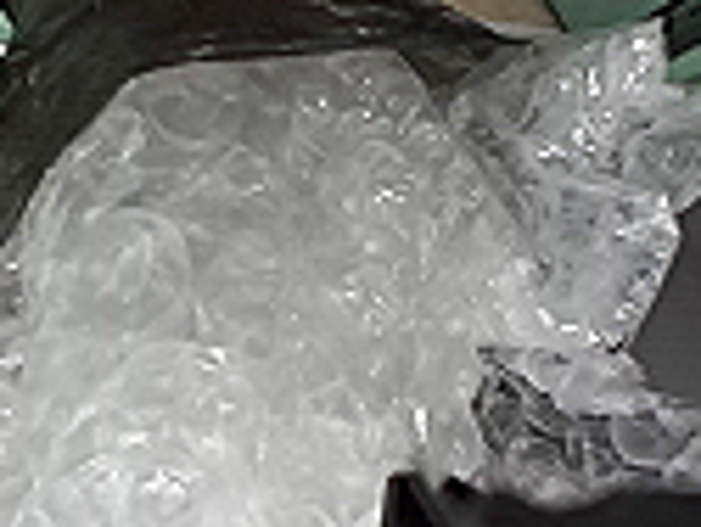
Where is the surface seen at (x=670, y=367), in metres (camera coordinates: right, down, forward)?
(0.328, 0.107, 0.539)

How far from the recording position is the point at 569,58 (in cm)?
18.2

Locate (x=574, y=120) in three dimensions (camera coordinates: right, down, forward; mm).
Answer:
(80, -51, 186)

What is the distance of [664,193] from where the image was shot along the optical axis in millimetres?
184

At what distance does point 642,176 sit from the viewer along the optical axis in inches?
7.29

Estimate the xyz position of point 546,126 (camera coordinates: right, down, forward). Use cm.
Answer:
(7.1, -5.0, 18.8)

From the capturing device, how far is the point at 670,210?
0.603 feet

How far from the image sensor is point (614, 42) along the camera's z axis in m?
0.178

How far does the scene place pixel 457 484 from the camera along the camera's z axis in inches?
4.60

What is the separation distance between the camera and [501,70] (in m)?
0.192

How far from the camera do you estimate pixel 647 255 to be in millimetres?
187

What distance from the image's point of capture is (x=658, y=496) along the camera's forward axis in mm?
79
